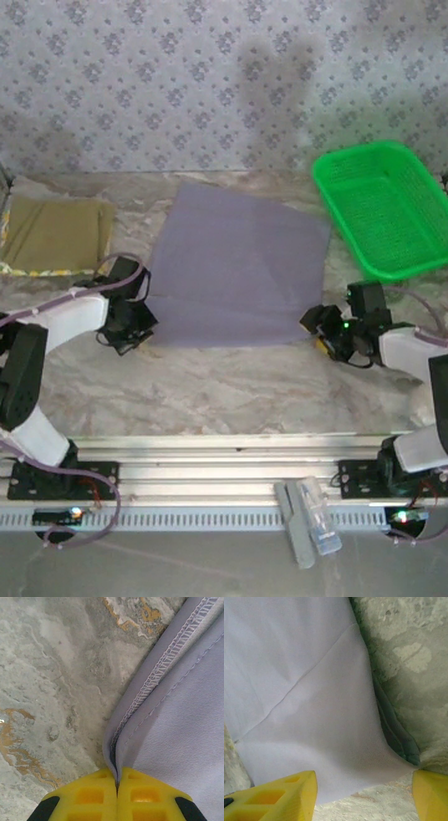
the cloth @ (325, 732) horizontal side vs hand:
left
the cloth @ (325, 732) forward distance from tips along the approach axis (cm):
4.4
